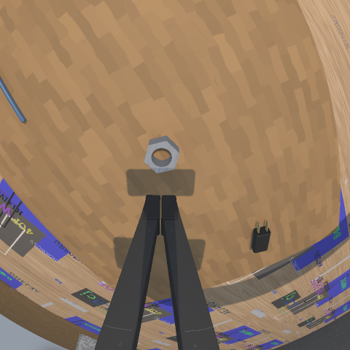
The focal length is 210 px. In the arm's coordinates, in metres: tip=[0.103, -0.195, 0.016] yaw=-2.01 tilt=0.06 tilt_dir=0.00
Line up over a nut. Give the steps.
Nut: at (158, 162)
Spot straight below the gripper: (164, 142)
Offset right in the picture ≈ -0.006 m
Offset up in the picture ≈ -0.020 m
Picture right, in the arm's axes = (cos(yaw), sin(yaw)) = (cos(-2.01), sin(-2.01)) = (-0.425, -0.905)
Picture up, in the arm's axes = (-sin(yaw), cos(yaw)) = (0.905, -0.425)
Move = offset right × picture right + offset up × picture up = -0.006 × (-0.425, -0.905) + (-0.020) × (0.905, -0.425) = (-0.016, 0.014) m
New position = tip + move = (0.103, -0.195) + (-0.016, 0.014) = (0.087, -0.181) m
Distance to move = √((-0.016)² + 0.014²) = 0.021 m
Lined up already (within 0.02 m)? 0.021 ≥ 0.02, so no
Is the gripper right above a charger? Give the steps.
Charger: at (260, 238)
Spot straight below the gripper: (164, 142)
Offset right in the picture ≈ 0.138 m
Offset up in the picture ≈ -0.126 m
Picture right, in the arm's axes = (cos(yaw), sin(yaw)) = (cos(-2.01), sin(-2.01)) = (-0.425, -0.905)
Picture up, in the arm's axes = (-sin(yaw), cos(yaw)) = (0.905, -0.425)
Move = offset right × picture right + offset up × picture up = 0.138 × (-0.425, -0.905) + (-0.126) × (0.905, -0.425) = (-0.173, -0.071) m
New position = tip + move = (0.103, -0.195) + (-0.173, -0.071) = (-0.070, -0.266) m
Distance to move = √((-0.173)² + (-0.071)²) = 0.187 m
Lined up (within 0.02 m)? 0.187 ≥ 0.02, so no
